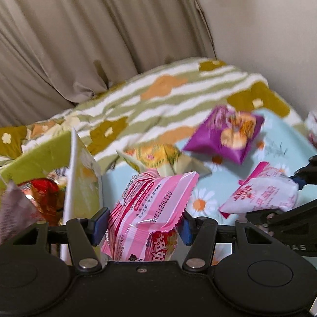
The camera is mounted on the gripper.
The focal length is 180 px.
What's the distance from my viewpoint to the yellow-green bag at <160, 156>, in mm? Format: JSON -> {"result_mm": 254}
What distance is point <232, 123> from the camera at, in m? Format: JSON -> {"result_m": 0.272}
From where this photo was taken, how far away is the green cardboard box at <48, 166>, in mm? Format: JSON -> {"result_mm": 341}
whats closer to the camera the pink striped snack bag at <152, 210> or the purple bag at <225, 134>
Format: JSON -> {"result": "pink striped snack bag"}
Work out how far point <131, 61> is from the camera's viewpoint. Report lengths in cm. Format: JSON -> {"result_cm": 121.1}
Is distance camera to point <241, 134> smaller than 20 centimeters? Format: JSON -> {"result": false}
